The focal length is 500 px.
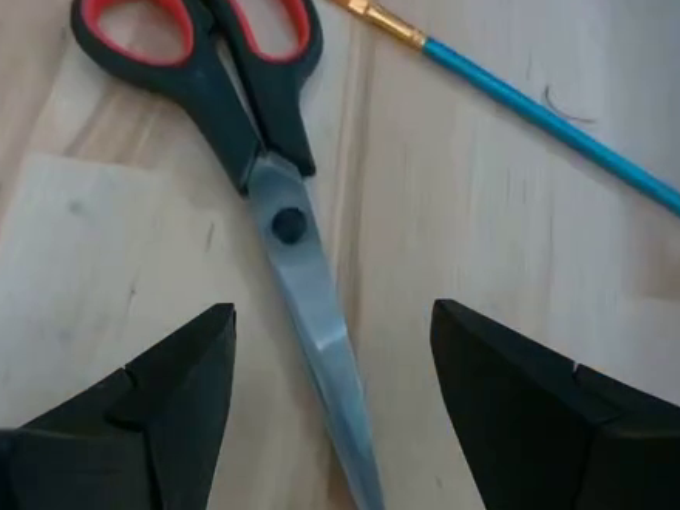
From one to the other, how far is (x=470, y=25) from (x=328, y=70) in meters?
0.06

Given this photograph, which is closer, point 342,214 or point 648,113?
point 342,214

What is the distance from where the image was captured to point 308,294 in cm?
13.6

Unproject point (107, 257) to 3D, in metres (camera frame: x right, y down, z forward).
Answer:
(-0.066, 0.001, 0.137)

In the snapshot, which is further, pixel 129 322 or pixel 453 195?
pixel 453 195

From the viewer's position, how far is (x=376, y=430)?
131 mm

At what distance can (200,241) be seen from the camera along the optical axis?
14.2cm

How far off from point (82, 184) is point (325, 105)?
0.259 ft

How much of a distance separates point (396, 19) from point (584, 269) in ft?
0.34

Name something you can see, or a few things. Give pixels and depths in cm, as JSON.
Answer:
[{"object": "red-handled scissors", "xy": [266, 170], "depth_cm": 14.4}, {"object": "blades", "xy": [322, 340], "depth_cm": 13.2}]

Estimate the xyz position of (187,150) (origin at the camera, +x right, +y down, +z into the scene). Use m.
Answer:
(-0.047, -0.032, 0.151)

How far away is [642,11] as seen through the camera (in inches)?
7.55

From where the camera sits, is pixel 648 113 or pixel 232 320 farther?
pixel 648 113

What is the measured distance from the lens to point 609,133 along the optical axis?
0.561ft

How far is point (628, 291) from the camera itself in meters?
0.15

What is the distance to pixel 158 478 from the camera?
6.2cm

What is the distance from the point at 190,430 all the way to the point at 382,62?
5.42 inches

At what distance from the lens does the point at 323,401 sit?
0.422ft
